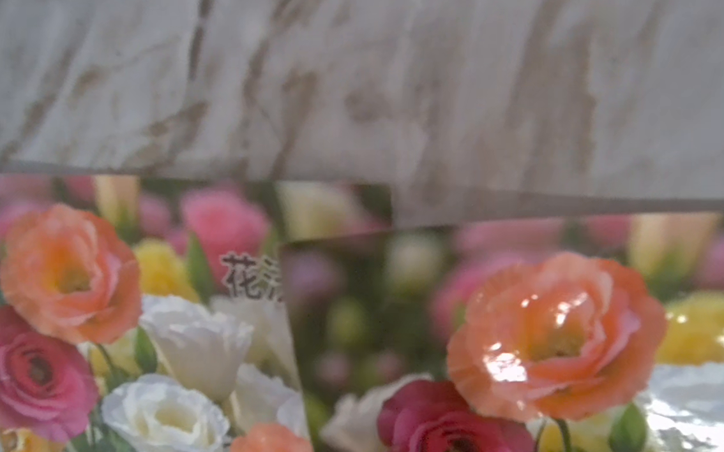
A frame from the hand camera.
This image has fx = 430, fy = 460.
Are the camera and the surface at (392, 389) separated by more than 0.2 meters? No
